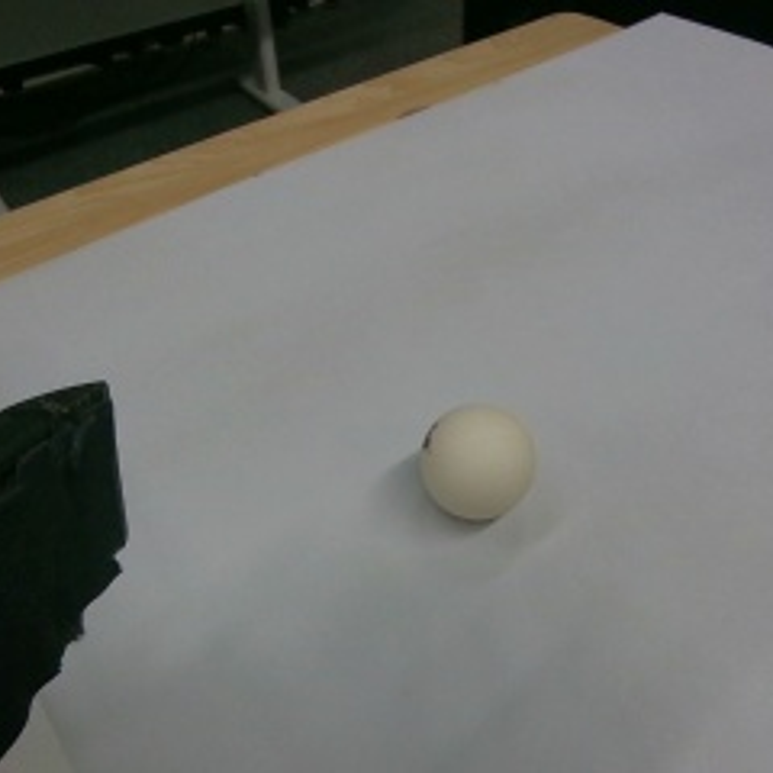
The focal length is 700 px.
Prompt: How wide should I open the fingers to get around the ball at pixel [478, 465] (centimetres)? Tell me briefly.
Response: Maybe 4 centimeters.

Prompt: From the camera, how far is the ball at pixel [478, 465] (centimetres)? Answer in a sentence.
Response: I'd say 23 centimeters.

